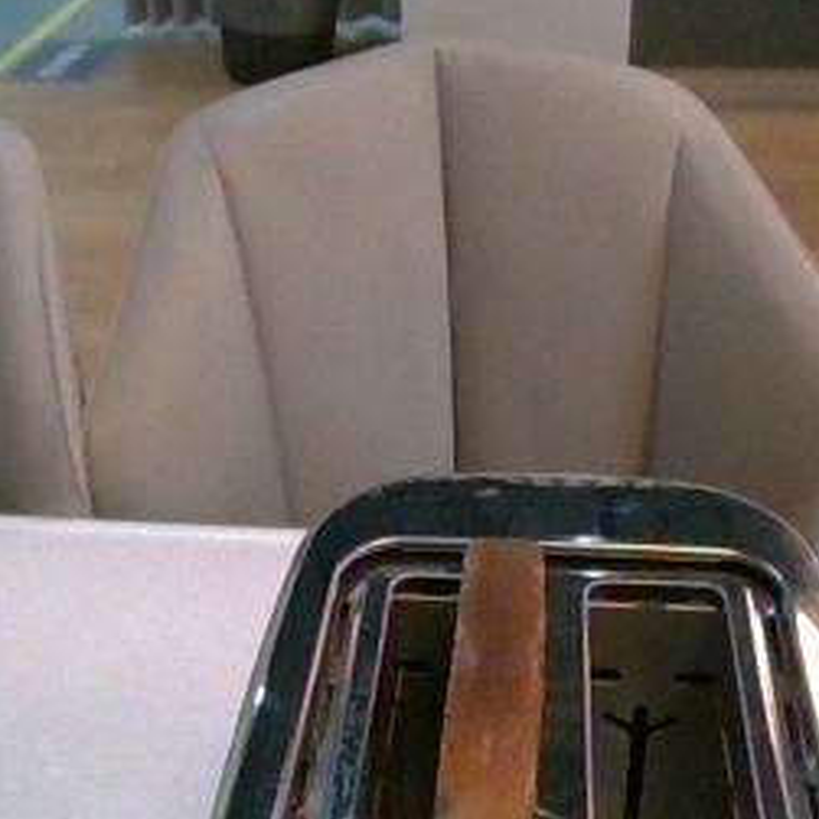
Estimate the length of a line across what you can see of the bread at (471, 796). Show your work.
Physical span ≈ 1.8 cm
Endpoints: (438, 793), (532, 803)
Apparent span = sqrt((532 - 438)^2 + (803 - 793)^2) = 95 px
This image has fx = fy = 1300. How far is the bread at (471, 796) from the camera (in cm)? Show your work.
Depth = focal length * physical span / apparent span = 1300 * 1.8 / 95 = 24.6 cm
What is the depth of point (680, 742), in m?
0.377
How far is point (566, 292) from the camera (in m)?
0.859
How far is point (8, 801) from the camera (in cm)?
54.6
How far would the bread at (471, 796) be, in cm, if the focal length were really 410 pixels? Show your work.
Depth = focal length * physical span / apparent span = 410 * 1.8 / 95 = 7.8 cm
